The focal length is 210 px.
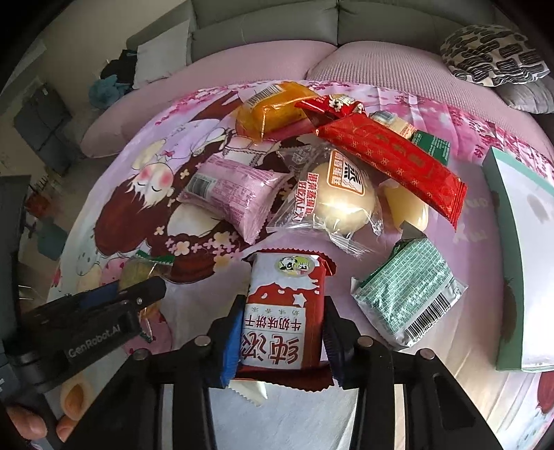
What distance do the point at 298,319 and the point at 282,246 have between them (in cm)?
7.8

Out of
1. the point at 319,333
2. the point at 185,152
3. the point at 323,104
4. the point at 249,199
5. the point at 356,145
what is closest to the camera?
the point at 319,333

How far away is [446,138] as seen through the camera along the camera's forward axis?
0.639 feet

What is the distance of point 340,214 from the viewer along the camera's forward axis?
132mm

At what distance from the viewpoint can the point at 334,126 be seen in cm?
13.8

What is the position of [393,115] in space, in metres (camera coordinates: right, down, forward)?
(0.120, -0.118, 0.179)

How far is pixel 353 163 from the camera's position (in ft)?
0.47

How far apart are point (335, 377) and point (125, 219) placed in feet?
0.91

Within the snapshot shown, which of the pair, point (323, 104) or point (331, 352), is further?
point (323, 104)

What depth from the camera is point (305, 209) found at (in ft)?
0.42

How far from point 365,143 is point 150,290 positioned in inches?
7.33

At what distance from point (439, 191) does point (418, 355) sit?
98 mm

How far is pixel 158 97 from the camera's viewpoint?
595 millimetres

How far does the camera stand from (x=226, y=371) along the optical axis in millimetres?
64

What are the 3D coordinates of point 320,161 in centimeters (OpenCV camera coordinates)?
(3.0, -4.4, 14.0)

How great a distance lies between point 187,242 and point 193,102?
13.46 inches

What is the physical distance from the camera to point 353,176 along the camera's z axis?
0.13 metres

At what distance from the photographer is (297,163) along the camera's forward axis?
163mm

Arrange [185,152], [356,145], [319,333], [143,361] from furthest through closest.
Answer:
[185,152] > [356,145] > [319,333] > [143,361]

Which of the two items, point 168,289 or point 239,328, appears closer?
point 239,328

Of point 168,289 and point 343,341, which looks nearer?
point 343,341

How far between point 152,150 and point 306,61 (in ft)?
1.62

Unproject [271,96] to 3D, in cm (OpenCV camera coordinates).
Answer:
(-0.7, -15.2, 22.1)
